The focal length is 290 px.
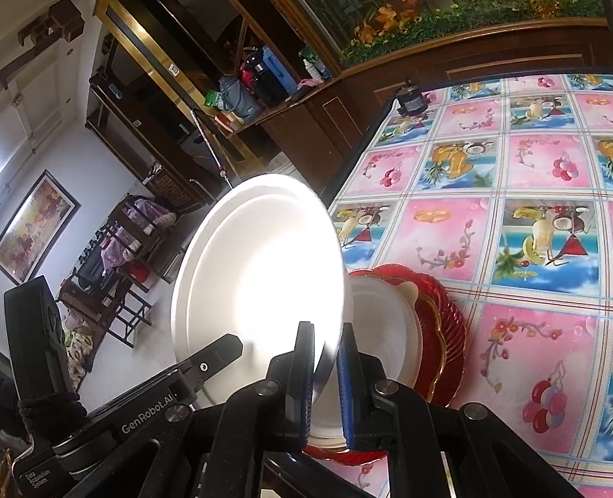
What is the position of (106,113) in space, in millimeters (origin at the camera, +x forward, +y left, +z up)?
(3379, 3079, 2072)

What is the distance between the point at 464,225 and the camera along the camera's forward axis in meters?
0.326

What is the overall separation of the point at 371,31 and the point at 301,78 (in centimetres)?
50.9

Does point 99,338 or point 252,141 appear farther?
point 99,338

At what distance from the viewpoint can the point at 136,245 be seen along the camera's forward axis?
2.685 meters

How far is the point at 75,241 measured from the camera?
3.627 metres

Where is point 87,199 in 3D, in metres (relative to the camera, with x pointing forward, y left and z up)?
(3.711, 3.530, 0.807)

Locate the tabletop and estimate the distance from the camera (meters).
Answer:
[553,222], 0.244 meters

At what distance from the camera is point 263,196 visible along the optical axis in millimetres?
177

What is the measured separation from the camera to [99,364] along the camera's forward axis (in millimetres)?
2986

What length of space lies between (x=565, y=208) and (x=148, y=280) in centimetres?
383.0

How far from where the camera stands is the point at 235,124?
190.5cm

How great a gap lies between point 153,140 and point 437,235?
3769 millimetres

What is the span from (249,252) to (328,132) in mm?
1544

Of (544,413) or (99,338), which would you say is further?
(99,338)

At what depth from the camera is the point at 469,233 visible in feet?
1.029

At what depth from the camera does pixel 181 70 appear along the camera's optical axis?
67.85 inches

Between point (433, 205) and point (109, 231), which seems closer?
point (433, 205)
